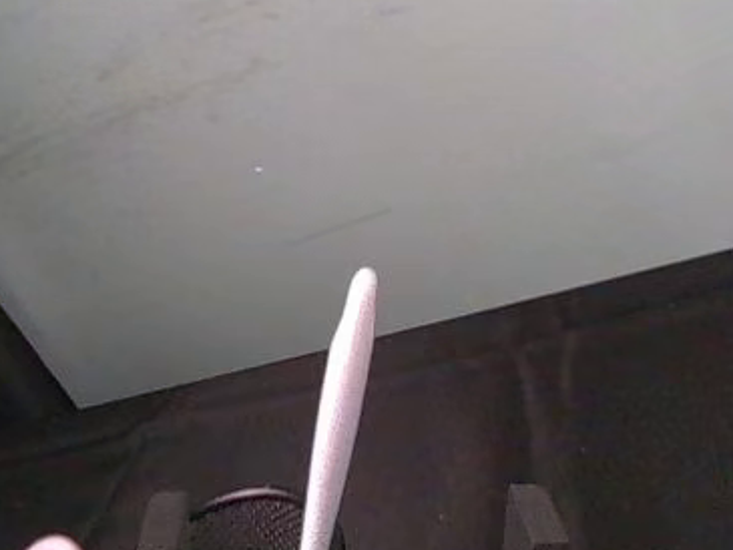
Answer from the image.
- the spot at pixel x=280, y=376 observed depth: 0.518 meters
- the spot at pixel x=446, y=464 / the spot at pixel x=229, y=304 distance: 0.550 meters
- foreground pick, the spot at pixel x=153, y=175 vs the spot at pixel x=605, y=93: the spot at pixel x=605, y=93
